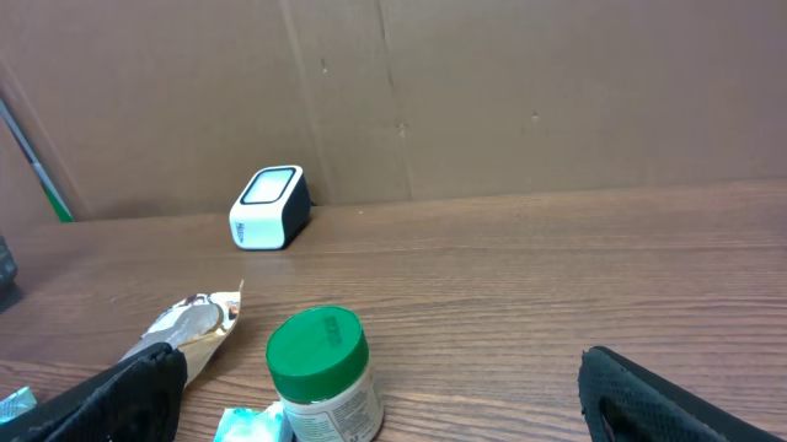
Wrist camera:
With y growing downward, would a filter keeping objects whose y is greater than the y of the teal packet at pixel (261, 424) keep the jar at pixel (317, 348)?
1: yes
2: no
2
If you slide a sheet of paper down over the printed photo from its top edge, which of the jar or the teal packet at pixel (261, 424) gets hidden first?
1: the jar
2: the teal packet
1
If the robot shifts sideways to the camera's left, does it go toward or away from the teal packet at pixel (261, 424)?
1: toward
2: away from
1
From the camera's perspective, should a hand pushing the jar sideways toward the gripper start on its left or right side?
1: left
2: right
1
